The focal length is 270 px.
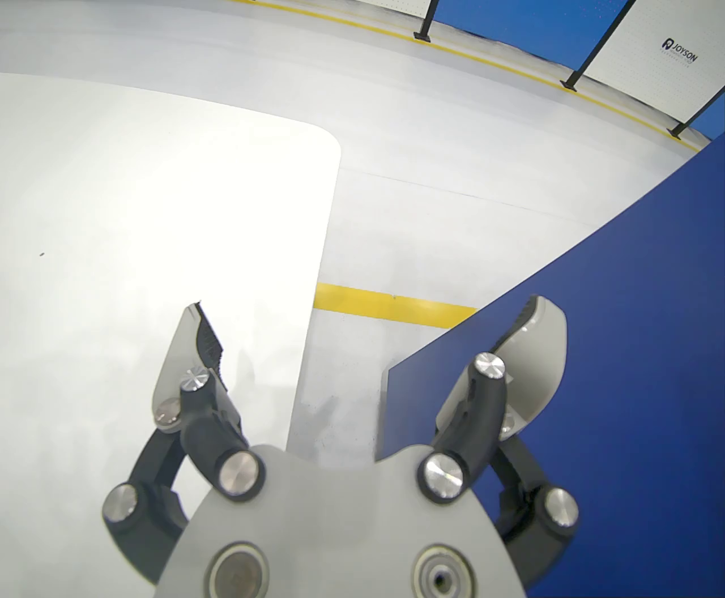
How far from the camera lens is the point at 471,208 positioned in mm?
1247

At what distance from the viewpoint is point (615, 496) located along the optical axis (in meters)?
0.149

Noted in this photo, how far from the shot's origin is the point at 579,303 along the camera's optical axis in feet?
0.717

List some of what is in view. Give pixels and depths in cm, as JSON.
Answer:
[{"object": "blue panel", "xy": [622, 340], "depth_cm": 17.5}]

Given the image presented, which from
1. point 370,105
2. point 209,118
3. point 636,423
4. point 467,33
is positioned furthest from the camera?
point 467,33

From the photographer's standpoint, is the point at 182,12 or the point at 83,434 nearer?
the point at 83,434

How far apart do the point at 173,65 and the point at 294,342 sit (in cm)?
196.6

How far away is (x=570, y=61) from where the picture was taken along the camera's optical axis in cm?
215.0

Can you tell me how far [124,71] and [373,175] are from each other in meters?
1.439

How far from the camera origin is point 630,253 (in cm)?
18.2

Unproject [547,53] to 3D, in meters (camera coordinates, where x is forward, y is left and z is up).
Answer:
(2.138, -1.771, 2.124)

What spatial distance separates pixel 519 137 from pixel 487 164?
0.473m

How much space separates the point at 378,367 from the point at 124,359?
701mm

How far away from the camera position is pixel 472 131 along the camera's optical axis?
1.556 metres

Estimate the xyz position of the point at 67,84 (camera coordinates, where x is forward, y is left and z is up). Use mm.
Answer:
(313, 359, 272)

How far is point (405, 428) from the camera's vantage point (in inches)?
21.98

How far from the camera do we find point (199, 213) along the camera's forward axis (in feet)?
0.854

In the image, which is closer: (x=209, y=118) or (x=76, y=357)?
(x=76, y=357)
